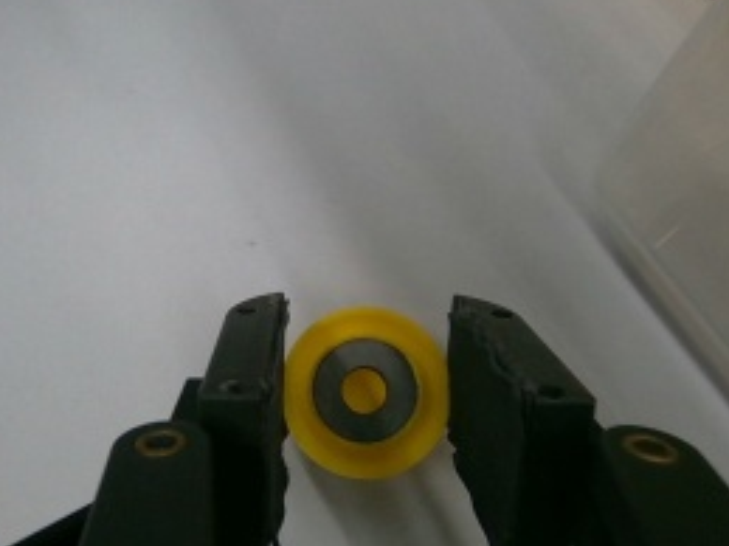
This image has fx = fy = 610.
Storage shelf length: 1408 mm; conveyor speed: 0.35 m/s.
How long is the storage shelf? The storage shelf is 1408 mm long.
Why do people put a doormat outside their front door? People use a doormat to wipe dirt and water off their shoes before going inside.
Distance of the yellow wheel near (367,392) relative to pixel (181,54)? 10.7 centimetres
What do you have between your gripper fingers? I'm holding a round yellow object with a dark grey ring around its centre.
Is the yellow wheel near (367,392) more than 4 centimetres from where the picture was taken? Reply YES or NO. YES
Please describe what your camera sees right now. Two black gripper fingers hold a round yellow object with a dark ring in its middle above a white surface, with part of a clear plastic container at the right.
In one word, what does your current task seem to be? Grasping
